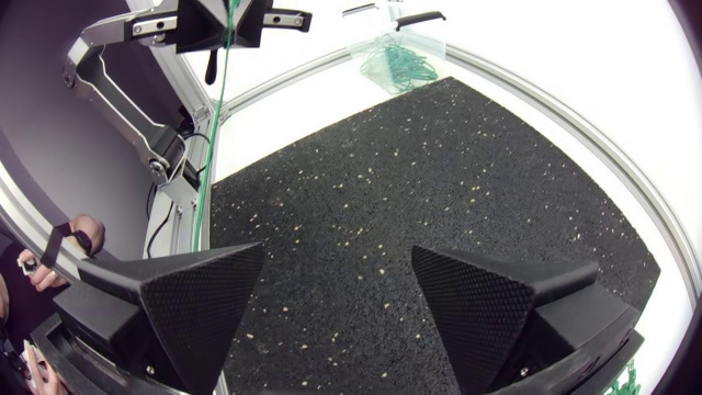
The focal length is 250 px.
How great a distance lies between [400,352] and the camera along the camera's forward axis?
20.4cm

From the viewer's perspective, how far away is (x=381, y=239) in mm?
298

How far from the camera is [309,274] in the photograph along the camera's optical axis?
293mm

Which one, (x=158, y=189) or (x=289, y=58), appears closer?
(x=158, y=189)

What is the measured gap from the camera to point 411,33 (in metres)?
0.42

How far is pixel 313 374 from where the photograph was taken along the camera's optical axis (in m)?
0.21

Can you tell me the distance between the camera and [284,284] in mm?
292

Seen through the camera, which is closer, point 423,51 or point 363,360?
point 363,360

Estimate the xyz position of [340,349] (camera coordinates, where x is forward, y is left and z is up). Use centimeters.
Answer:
(22.2, 0.0, -17.3)

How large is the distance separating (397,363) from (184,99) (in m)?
0.84

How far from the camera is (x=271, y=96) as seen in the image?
0.73 meters

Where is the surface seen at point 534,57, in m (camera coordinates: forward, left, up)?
(0.355, -0.411, 0.270)

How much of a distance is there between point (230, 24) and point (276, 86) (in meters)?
0.69

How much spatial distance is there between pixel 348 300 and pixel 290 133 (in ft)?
1.28

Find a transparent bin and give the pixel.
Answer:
(400, 55)

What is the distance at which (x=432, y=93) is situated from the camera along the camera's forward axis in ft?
1.55

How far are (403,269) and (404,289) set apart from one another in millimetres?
24

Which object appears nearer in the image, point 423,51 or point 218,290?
point 218,290
